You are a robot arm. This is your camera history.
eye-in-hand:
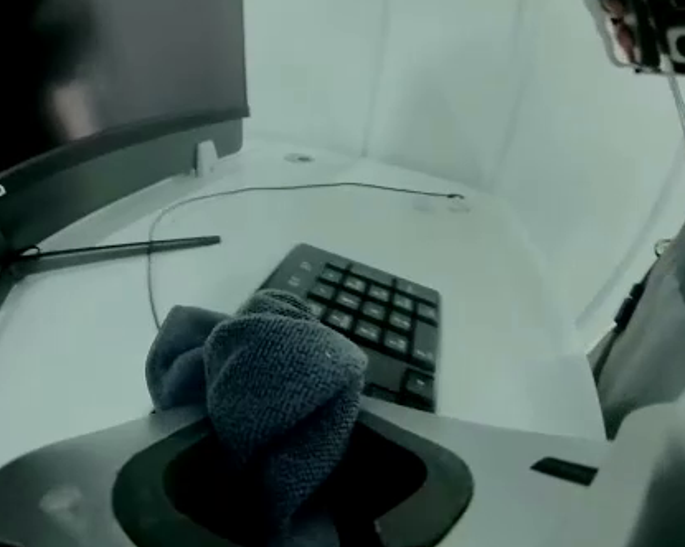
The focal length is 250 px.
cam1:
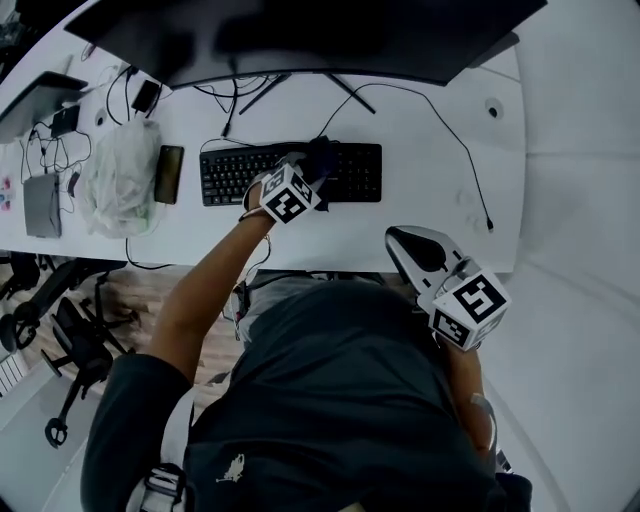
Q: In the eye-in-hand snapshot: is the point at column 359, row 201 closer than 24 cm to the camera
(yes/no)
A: no
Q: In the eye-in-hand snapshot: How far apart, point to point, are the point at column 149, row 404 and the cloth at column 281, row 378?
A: 10.2 cm
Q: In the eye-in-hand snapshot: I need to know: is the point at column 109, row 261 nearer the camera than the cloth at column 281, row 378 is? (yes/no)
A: no
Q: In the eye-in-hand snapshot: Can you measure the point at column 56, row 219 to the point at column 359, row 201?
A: 39.5 cm
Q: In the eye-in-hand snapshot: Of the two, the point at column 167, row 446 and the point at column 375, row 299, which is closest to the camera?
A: the point at column 167, row 446
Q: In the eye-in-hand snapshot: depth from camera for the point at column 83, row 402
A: 8.5 cm
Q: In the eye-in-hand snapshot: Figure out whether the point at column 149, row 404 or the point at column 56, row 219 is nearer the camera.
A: the point at column 149, row 404
